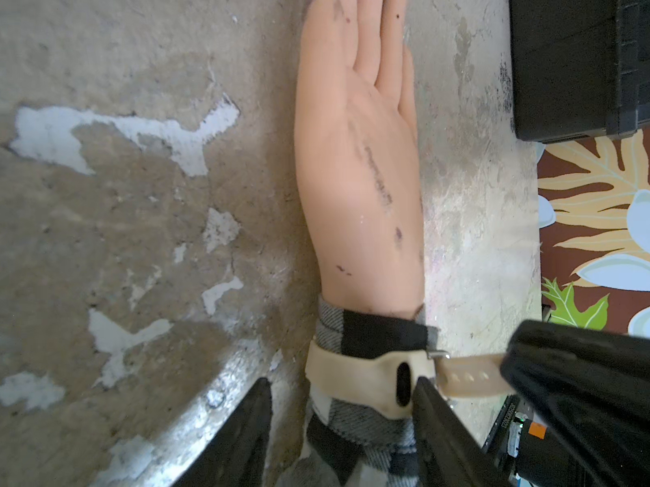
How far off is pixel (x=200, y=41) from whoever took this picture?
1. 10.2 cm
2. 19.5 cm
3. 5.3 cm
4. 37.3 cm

1

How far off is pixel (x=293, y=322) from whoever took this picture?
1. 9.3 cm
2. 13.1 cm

2

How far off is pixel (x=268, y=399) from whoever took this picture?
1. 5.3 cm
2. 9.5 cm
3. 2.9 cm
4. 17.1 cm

2

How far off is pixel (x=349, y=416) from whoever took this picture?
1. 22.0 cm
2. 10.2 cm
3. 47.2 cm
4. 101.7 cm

2

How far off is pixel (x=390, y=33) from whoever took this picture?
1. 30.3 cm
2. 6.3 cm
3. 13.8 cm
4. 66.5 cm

3

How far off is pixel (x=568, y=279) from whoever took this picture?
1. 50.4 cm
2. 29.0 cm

1

